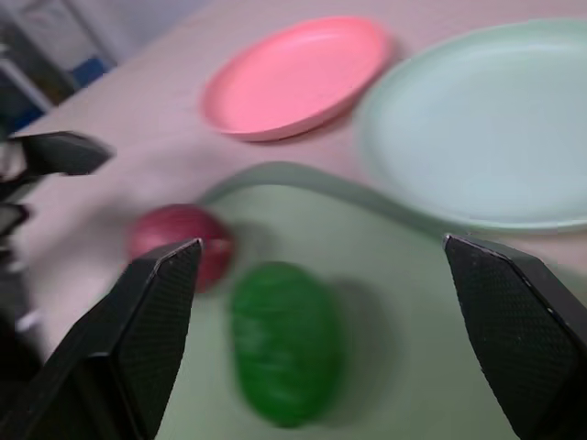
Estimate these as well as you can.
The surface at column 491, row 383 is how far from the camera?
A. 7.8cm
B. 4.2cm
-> A. 7.8cm
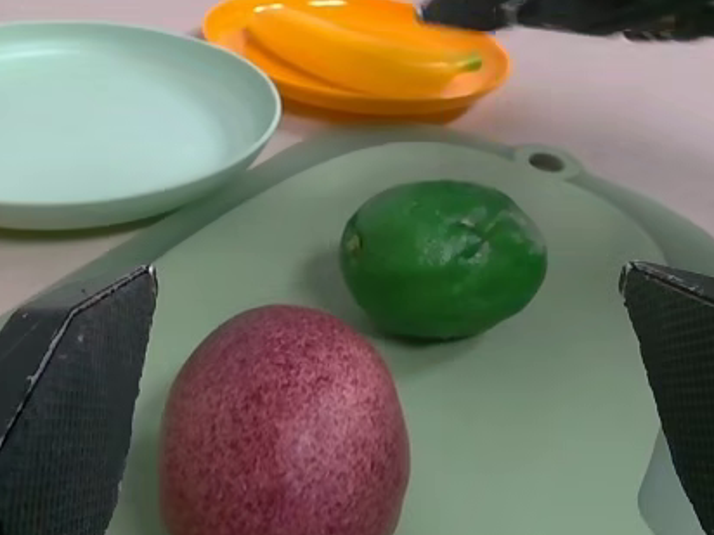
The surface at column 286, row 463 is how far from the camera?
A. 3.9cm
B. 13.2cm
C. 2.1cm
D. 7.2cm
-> B. 13.2cm
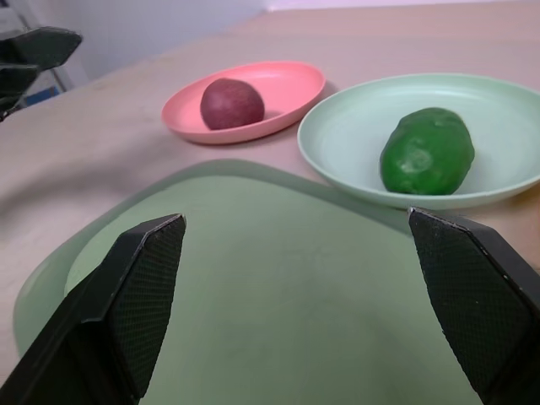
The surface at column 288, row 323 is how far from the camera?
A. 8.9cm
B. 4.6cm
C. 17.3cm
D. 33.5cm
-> C. 17.3cm
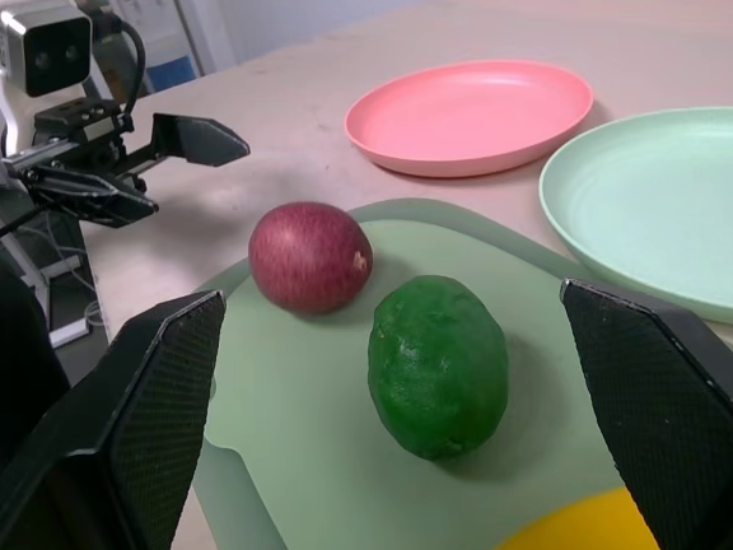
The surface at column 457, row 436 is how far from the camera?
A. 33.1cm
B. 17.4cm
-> B. 17.4cm
